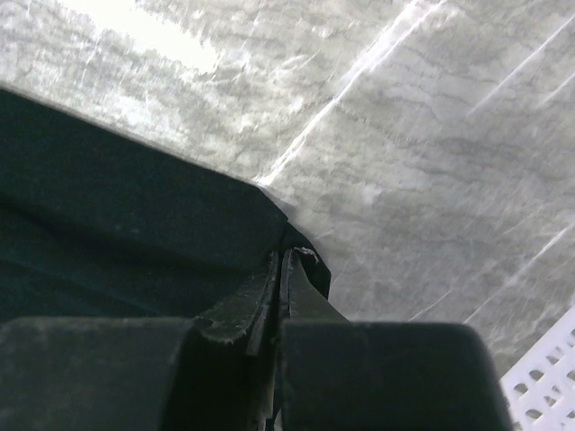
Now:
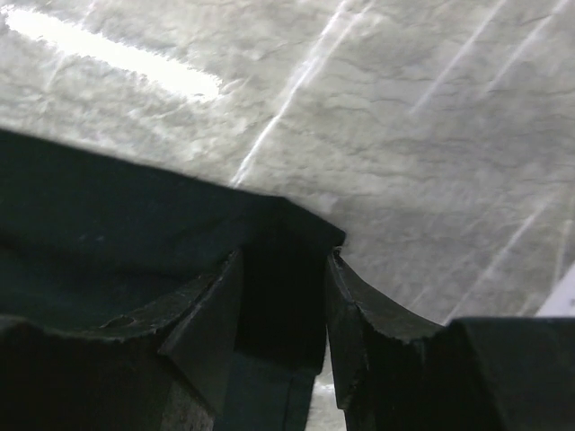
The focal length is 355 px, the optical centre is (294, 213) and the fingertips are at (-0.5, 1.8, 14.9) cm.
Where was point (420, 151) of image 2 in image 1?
[470, 152]
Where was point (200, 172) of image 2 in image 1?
[247, 147]
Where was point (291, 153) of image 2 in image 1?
[343, 139]
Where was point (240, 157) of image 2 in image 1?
[291, 136]
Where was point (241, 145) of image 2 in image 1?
[294, 124]
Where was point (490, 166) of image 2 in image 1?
[535, 176]
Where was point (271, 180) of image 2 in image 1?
[318, 164]
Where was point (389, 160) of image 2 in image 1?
[439, 158]
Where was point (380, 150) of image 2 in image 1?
[432, 146]
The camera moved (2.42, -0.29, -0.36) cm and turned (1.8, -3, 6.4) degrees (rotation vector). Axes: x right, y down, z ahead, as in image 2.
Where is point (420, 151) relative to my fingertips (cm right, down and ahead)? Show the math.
In image 1: (470, 152)
Lens distortion: small
Corrected for the turn = (470, 152) rotated by (-1.8, 3, -6.4) degrees = (485, 141)
Disparity in x = 485 - 420 = 65 px
Pixels from centre = 485 - 294 = 191 px
Depth = (focal length * move right - pixels from centre * move ahead) / disparity = (355 * 2.42 - 191 * (-0.36)) / 65 = (859.1 - (-68.76)) / 65 = 927.86 / 65 = 14.3 cm
Right of the camera = (x - centre x) * depth / focal length = (420 - 294) * 14.3 / 355 = 5.1 cm
Down from the camera = (y - centre y) * depth / focal length = (151 - 213) * 14.3 / 355 = -2.5 cm
Offset = (right, down, depth) - fingertips = (5.1, -2.5, 14.3) - (-0.5, 1.8, 14.9) = (5.6, -4.3, -0.6) cm
Between the fingers? no
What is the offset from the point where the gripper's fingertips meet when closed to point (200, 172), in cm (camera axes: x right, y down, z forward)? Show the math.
In image 1: (247, 147)
Lens distortion: small
Corrected for the turn = (247, 147) rotated by (-1.8, 3, -6.4) degrees = (260, 163)
Disparity in x = 260 - 200 = 60 px
Pixels from centre = 260 - 294 = -34 px
Depth = (focal length * move right - pixels from centre * move ahead) / disparity = (355 * 2.42 - (-34) * (-0.36)) / 60 = (859.1 - 12.24) / 60 = 846.86 / 60 = 14.1 cm
Right of the camera = (x - centre x) * depth / focal length = (200 - 294) * 14.1 / 355 = -3.7 cm
Down from the camera = (y - centre y) * depth / focal length = (172 - 213) * 14.1 / 355 = -1.6 cm
Offset = (right, down, depth) - fingertips = (-3.7, -1.6, 14.1) - (-0.5, 1.8, 14.9) = (-3.2, -3.4, -0.8) cm
Between the fingers? no
